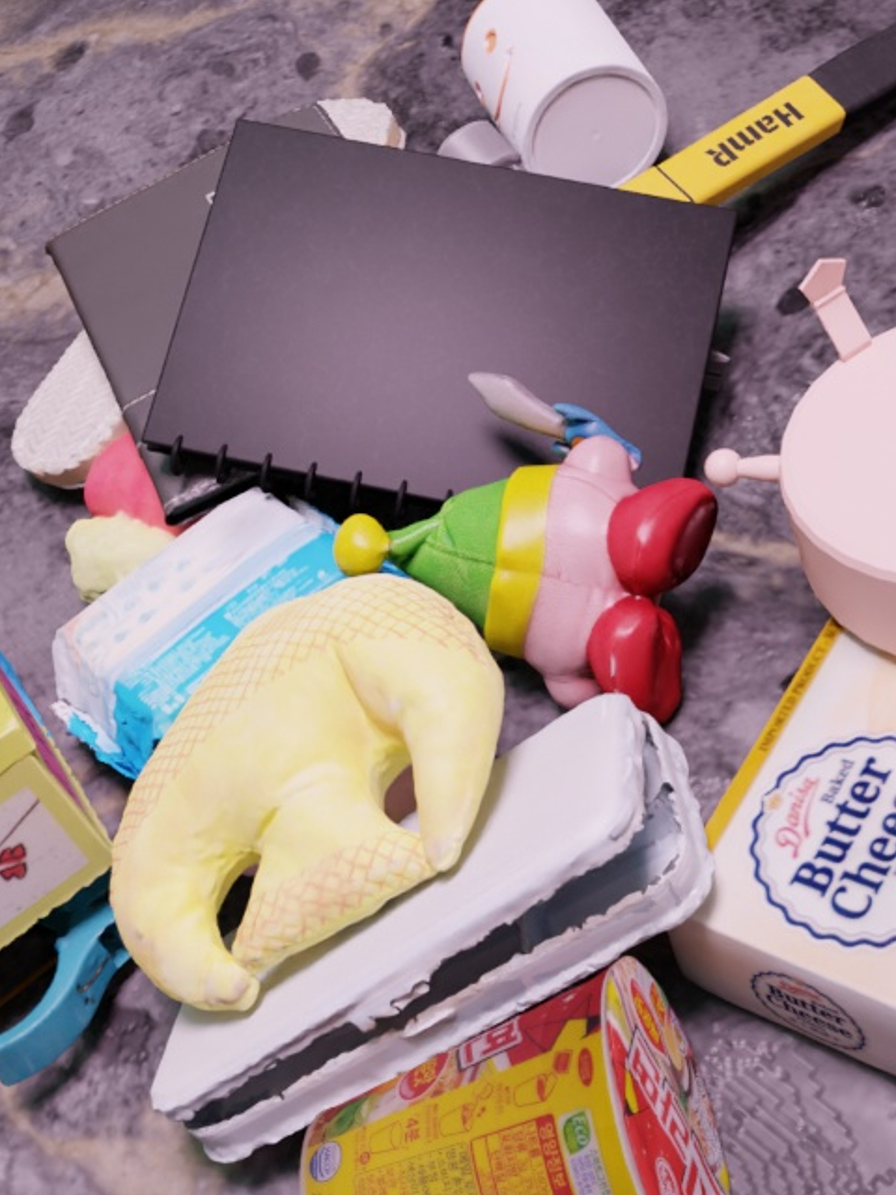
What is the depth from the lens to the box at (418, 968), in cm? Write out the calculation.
Opposite edges: (159, 1114), (683, 752)
Real size parallel to the image plane ≈ 21.7 cm
Size in the image = √((683 - 159)² + (1114 - 752)²) = 637 px
Focal length ≈ 1710 px
Depth = focal length × real size / size in the image = 1710 × 21.7 / 637 = 58.3 cm
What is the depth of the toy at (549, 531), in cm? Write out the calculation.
Opposite edges: (346, 518), (672, 716)
Real size parallel to the image plane ≈ 15.0 cm
Size in the image = √((672 - 346)² + (716 - 518)²) = 381 px
Depth = focal length × real size / size in the image = 1710 × 15.0 / 381 = 67.3 cm
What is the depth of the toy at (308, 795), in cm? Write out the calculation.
Opposite edges: (116, 921), (495, 657)
Real size parallel to the image plane ≈ 16.3 cm
Size in the image = √((495 - 116)² + (921 - 657)²) = 462 px
Depth = focal length × real size / size in the image = 1710 × 16.3 / 462 = 60.3 cm
